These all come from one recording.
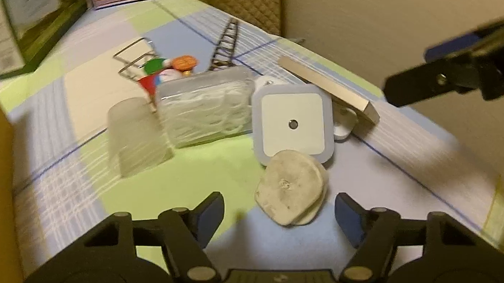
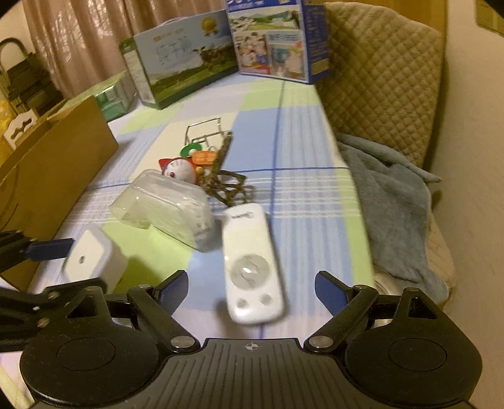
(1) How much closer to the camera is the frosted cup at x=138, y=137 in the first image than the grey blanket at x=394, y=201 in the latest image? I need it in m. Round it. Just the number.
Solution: 0.28
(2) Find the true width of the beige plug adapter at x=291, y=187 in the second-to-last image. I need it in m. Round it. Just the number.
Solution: 0.05
